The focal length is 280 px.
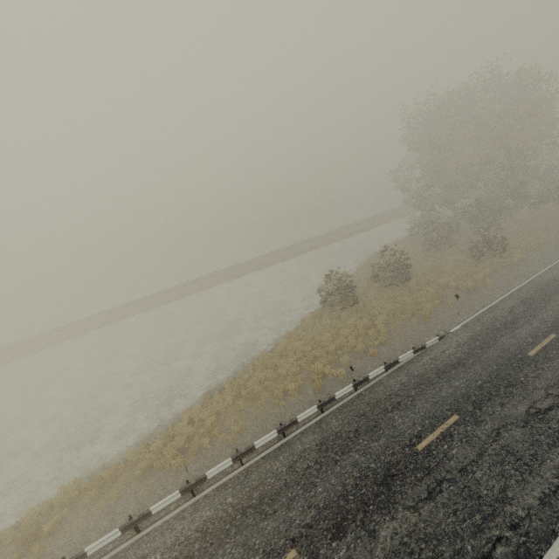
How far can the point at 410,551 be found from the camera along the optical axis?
7469mm

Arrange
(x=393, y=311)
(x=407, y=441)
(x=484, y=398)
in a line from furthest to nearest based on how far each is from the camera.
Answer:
(x=393, y=311)
(x=484, y=398)
(x=407, y=441)

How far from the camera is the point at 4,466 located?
51.9 feet

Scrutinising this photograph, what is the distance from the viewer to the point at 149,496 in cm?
1117

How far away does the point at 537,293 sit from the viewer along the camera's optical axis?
56.1 ft

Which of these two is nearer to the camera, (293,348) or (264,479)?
(264,479)

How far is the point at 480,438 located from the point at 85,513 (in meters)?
15.4

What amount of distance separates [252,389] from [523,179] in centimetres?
3087

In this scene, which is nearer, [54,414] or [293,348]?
[293,348]

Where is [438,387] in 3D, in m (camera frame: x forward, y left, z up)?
(12.27, -7.00, -4.74)

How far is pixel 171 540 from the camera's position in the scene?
30.3 feet

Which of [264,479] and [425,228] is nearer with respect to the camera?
[264,479]

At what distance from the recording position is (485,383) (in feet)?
38.8

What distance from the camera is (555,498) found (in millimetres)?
7797

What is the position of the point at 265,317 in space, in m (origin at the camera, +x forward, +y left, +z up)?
(25.36, 1.23, -3.45)

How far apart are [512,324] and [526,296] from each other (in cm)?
364

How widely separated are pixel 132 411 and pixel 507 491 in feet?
60.6

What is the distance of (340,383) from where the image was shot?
1446 cm

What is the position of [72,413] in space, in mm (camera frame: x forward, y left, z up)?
(19078, 14100, -9152)

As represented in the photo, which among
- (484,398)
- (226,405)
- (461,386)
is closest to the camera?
(484,398)

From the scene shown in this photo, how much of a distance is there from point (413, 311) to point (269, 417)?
12.1 m
